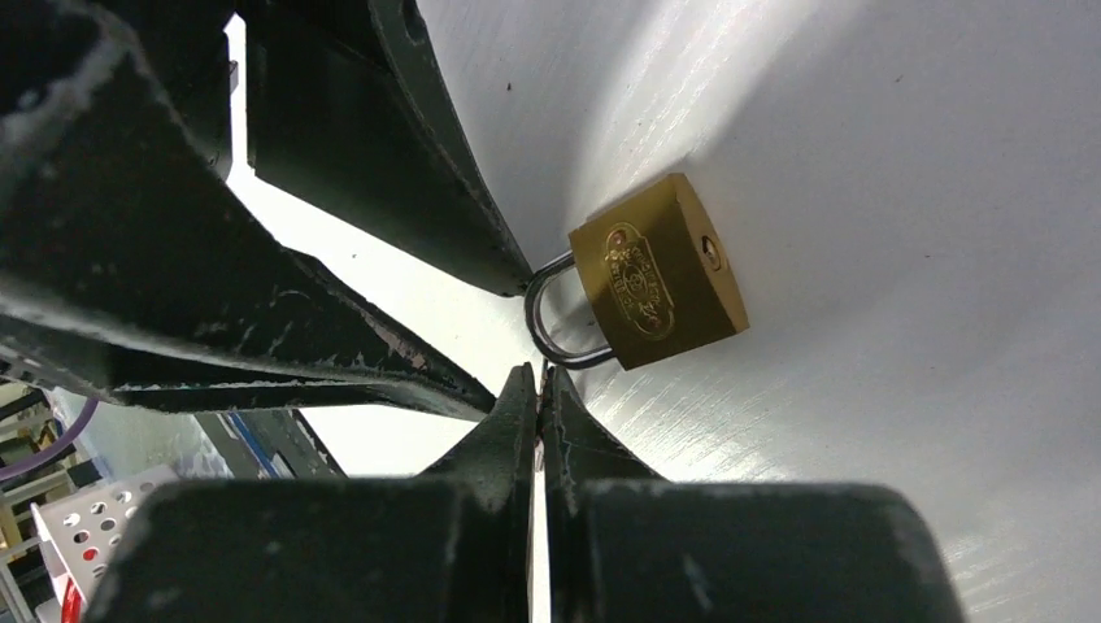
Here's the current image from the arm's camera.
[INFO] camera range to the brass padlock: 122mm.
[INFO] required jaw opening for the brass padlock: 35mm.
